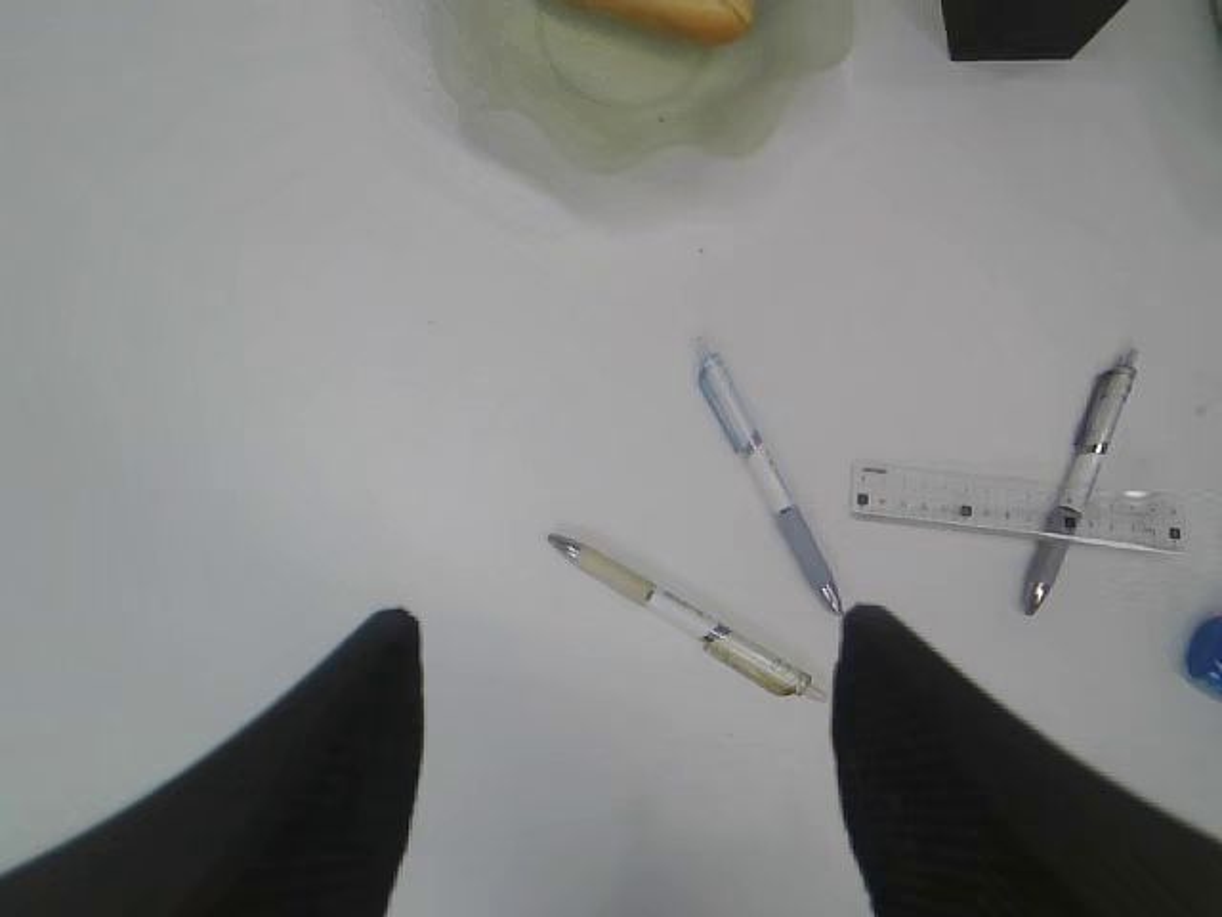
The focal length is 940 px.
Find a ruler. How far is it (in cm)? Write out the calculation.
Location: (1135, 520)
Opposite edges: (852, 489), (1184, 525)
Size in pixels = √((1184 - 852)² + (525 - 489)²) = 334 px
Real size ≈ 17.2 cm
Depth = focal length × real size / size in pixels = 940 × 17.2 / 334 = 48.4 cm
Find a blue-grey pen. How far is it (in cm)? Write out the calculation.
Location: (715, 381)
Opposite edges: (695, 344), (835, 612)
Size in pixels = √((835 - 695)² + (612 - 344)²) = 302 px
Real size ≈ 14.8 cm
Depth = focal length × real size / size in pixels = 940 × 14.8 / 302 = 46.1 cm
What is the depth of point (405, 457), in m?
0.453
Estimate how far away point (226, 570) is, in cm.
43.8
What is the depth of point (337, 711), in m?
0.091
